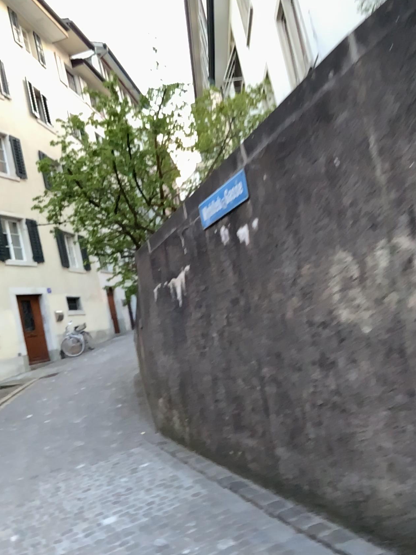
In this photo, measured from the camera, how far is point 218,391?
4312 mm

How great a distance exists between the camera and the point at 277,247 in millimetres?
3303

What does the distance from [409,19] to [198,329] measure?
3017mm

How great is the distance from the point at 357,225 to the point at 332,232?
0.21 meters

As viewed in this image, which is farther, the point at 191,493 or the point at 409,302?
the point at 191,493

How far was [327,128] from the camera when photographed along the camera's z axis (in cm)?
273

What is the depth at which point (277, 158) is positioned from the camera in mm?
3187

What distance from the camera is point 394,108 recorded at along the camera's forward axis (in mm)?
2285

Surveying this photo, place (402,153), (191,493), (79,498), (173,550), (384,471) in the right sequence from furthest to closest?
1. (79,498)
2. (191,493)
3. (173,550)
4. (384,471)
5. (402,153)

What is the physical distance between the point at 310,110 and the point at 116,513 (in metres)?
3.09

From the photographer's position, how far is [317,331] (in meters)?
2.97

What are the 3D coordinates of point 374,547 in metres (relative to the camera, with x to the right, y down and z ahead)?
(0.81, 1.31, 2.58)

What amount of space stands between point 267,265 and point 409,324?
1.26 m

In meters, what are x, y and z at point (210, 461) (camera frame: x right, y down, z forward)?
(0.03, 1.57, 4.57)

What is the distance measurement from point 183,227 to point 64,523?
2534mm

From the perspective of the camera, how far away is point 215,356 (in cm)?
431

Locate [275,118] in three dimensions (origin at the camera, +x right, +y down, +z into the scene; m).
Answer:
(0.41, -0.96, 3.20)

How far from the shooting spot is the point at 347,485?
2.80 m

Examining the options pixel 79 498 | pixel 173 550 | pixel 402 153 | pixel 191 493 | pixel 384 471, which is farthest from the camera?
pixel 79 498

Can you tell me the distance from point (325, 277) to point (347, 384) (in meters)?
0.57

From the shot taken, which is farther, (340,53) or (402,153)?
(340,53)

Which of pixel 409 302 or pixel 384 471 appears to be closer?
pixel 409 302

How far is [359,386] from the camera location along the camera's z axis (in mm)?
2652
